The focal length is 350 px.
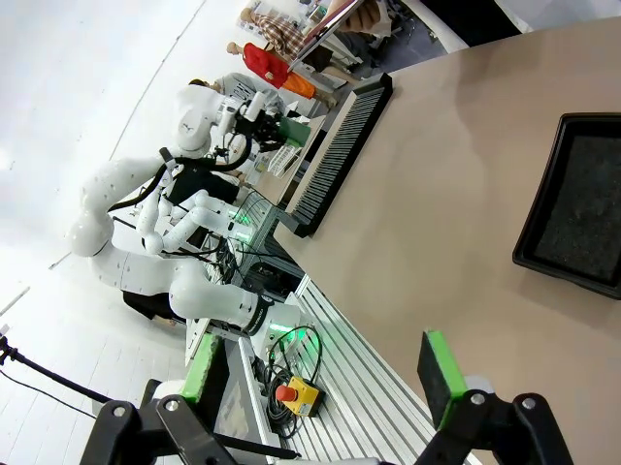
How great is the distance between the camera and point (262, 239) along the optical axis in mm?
2083

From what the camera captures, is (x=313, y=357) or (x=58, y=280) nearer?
(x=313, y=357)

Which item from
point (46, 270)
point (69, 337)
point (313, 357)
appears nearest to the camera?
point (313, 357)

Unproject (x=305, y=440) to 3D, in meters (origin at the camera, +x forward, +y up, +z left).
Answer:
(0.757, -0.489, 0.018)

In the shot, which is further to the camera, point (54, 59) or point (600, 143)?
point (54, 59)

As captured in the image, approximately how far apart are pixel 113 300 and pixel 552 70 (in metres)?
5.062

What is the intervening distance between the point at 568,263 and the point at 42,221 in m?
6.373

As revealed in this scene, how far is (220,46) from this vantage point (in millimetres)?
4713

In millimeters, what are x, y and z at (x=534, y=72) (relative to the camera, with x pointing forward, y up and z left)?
(410, 255, -336)

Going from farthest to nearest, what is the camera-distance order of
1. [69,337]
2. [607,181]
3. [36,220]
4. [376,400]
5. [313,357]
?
[36,220], [69,337], [313,357], [376,400], [607,181]

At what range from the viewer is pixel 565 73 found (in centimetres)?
35.3

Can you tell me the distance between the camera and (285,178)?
2.054m

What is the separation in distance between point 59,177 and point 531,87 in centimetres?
602.3

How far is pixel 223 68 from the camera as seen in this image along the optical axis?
15.918 feet

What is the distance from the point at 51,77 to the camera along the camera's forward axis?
3.949 meters

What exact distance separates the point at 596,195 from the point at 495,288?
0.505 feet

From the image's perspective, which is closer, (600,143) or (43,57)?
(600,143)

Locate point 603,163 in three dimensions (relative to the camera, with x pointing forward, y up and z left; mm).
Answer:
(263, 79, -299)

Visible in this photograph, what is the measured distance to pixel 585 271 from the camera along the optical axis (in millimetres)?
250

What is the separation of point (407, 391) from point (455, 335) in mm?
266

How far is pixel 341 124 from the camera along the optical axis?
1090 millimetres

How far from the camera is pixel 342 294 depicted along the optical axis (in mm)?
633

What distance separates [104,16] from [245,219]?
455.8cm
